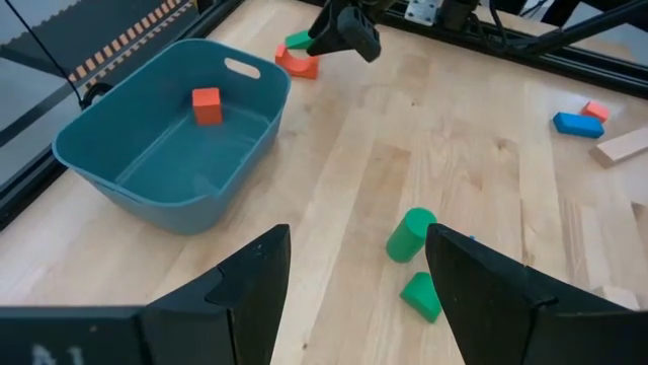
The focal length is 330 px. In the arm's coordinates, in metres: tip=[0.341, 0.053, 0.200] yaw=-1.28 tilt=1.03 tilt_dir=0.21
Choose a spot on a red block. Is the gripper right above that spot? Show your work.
Red block: at (206, 96)
Where the gripper would land: (307, 362)
Gap right in the picture ≈ -0.134 m
Gap up in the picture ≈ 0.265 m
Picture right, in the arm's axes = (cos(yaw), sin(yaw)) = (cos(-1.28), sin(-1.28)) = (0.287, -0.958)
Picture up, in the arm's axes = (-sin(yaw), cos(yaw)) = (0.958, 0.287)
Move = gap right · picture right + gap up · picture up = -0.134 · (0.287, -0.958) + 0.265 · (0.958, 0.287) = (0.215, 0.204) m
Goal = tip + move = (0.341, 0.053) + (0.215, 0.204) = (0.556, 0.257) m
Length of the move = √(0.215² + 0.204²) = 0.296 m
Lined up (within 0.02 m)? 0.296 ≥ 0.02, so no
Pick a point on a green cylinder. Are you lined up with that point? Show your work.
Green cylinder: at (406, 241)
Where the gripper would land: (307, 362)
Gap right in the picture ≈ 0.082 m
Gap up in the picture ≈ 0.091 m
Picture right, in the arm's axes = (cos(yaw), sin(yaw)) = (cos(-1.28), sin(-1.28)) = (0.287, -0.958)
Picture up, in the arm's axes = (-sin(yaw), cos(yaw)) = (0.958, 0.287)
Move = gap right · picture right + gap up · picture up = 0.082 · (0.287, -0.958) + 0.091 · (0.958, 0.287) = (0.111, -0.052) m
Goal = tip + move = (0.341, 0.053) + (0.111, -0.052) = (0.452, 0.001) m
Length of the move = √(0.111² + (-0.052)²) = 0.123 m
Lined up (within 0.02 m)? 0.123 ≥ 0.02, so no
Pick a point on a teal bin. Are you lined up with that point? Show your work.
Teal bin: at (169, 166)
Where the gripper would land: (307, 362)
Gap right in the picture ≈ -0.160 m
Gap up in the picture ≈ 0.185 m
Picture right, in the arm's axes = (cos(yaw), sin(yaw)) = (cos(-1.28), sin(-1.28)) = (0.287, -0.958)
Picture up, in the arm's axes = (-sin(yaw), cos(yaw)) = (0.958, 0.287)
Move = gap right · picture right + gap up · picture up = -0.160 · (0.287, -0.958) + 0.185 · (0.958, 0.287) = (0.131, 0.206) m
Goal = tip + move = (0.341, 0.053) + (0.131, 0.206) = (0.472, 0.259) m
Length of the move = √(0.131² + 0.206²) = 0.244 m
Lined up (within 0.02 m)? 0.244 ≥ 0.02, so no
